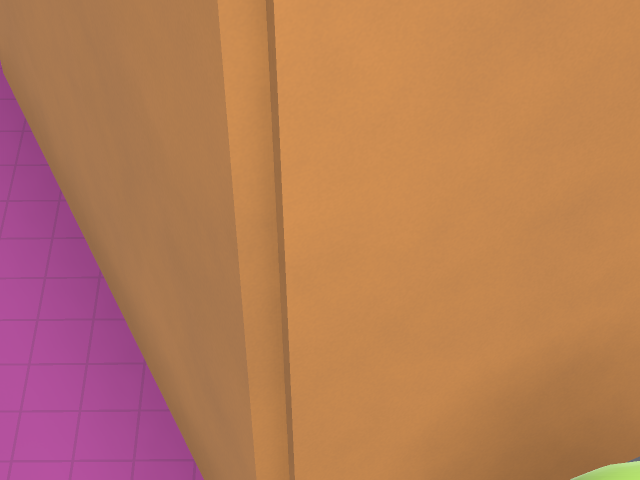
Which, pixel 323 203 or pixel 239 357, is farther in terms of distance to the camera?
pixel 239 357

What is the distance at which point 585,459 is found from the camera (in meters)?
0.39

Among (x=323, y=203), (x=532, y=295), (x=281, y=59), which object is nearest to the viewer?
(x=281, y=59)

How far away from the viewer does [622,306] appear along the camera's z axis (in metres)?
0.34

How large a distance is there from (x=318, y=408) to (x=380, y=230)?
5.5 cm

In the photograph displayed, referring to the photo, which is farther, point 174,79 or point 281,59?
point 174,79

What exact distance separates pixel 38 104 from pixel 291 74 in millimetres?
249

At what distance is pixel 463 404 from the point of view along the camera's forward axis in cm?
34.3

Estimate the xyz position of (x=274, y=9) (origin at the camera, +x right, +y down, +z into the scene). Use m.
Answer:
(-0.008, -0.039, 0.228)

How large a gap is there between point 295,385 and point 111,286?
6.35 inches

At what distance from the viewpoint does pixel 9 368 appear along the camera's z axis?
438 millimetres

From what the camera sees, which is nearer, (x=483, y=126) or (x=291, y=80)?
(x=291, y=80)

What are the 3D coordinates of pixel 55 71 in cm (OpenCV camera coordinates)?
(-8.0, -5.1, 41.2)

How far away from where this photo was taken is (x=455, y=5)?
0.809 feet

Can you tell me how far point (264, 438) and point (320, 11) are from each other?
0.12 metres

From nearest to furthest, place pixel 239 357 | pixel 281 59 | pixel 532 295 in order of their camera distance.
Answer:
pixel 281 59, pixel 239 357, pixel 532 295

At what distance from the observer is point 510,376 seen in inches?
13.54

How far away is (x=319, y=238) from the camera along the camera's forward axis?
27.4 cm

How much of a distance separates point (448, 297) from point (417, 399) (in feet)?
0.12

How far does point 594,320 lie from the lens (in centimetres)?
34.4

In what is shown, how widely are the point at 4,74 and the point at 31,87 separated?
66mm

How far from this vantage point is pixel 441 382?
0.33 m

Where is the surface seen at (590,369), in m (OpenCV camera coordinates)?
(0.071, 0.034, 0.360)
